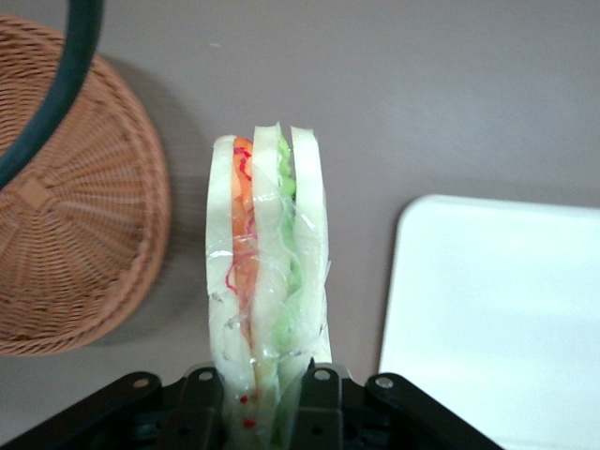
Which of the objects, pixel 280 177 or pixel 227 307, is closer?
pixel 227 307

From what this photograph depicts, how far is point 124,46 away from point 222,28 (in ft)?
0.314

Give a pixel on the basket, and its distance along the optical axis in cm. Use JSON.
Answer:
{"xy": [70, 235], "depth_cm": 35.5}

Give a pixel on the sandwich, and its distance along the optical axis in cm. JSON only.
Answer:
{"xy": [267, 258], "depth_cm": 12.8}

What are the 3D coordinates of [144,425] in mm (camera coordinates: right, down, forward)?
(-45, 56, 103)

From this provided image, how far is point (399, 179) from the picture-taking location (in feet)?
1.143

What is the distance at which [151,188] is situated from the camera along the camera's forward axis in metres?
0.301

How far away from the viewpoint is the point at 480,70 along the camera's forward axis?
33.0cm

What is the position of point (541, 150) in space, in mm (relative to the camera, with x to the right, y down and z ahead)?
(223, -74, 338)

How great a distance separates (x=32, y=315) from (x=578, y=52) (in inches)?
22.45

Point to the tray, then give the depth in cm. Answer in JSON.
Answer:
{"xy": [496, 309], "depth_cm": 35.9}

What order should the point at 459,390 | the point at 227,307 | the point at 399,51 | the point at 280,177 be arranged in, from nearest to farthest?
the point at 227,307, the point at 280,177, the point at 399,51, the point at 459,390

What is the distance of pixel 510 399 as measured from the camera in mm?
372

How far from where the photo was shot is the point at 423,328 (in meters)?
0.365

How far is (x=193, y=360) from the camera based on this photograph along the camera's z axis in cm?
38.7

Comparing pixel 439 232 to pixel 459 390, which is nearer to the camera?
pixel 439 232

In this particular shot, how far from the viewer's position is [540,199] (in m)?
0.344

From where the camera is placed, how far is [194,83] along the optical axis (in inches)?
13.52

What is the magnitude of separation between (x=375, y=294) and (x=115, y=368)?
11.46 inches

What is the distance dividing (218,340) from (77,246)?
12.20 inches
